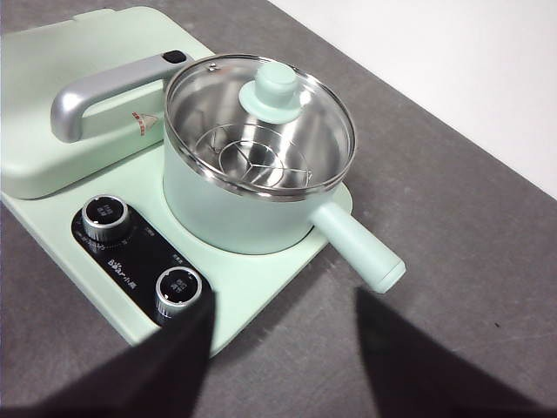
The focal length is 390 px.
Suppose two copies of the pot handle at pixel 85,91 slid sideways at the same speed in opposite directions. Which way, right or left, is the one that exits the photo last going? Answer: Right
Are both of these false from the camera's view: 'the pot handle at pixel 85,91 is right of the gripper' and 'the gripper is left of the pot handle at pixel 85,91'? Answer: Yes
